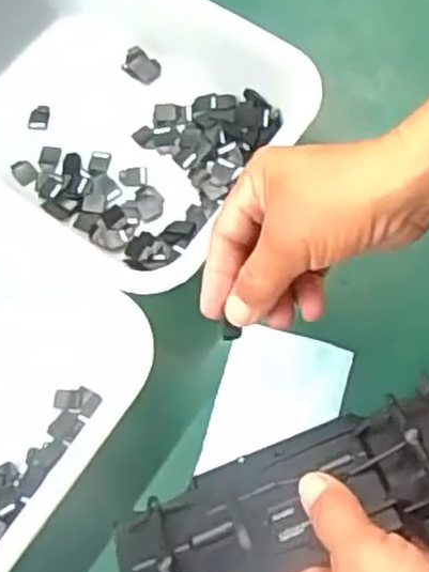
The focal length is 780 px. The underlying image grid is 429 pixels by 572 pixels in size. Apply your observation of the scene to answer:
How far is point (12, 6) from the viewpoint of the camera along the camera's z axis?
540 mm

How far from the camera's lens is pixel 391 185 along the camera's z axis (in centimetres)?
33.8

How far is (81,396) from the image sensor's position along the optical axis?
0.479m

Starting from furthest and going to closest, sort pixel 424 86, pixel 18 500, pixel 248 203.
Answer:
pixel 424 86
pixel 18 500
pixel 248 203

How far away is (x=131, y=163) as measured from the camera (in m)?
0.529

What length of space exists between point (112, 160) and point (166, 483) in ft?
0.700

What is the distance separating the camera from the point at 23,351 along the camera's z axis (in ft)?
1.648

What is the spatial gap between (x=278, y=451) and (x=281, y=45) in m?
0.246

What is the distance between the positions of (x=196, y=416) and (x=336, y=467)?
10.9 centimetres

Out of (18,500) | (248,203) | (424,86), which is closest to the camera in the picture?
(248,203)

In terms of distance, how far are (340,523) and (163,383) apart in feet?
0.550

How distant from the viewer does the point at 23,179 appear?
53.3 cm

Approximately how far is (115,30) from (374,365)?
29.9 cm

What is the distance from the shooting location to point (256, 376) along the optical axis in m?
0.472

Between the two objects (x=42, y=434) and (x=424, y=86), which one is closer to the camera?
(x=42, y=434)

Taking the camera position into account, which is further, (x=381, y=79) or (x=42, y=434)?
(x=381, y=79)

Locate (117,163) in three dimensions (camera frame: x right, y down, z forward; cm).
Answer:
(-6.6, -8.4, 52.9)

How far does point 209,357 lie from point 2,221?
0.167 m

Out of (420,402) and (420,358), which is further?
(420,358)

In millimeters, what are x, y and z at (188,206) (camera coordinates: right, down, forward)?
(-17, -52, 512)

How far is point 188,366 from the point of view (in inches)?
18.92

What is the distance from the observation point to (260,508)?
1.274 ft

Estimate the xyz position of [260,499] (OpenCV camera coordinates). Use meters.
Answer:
(0.023, 0.103, 0.392)
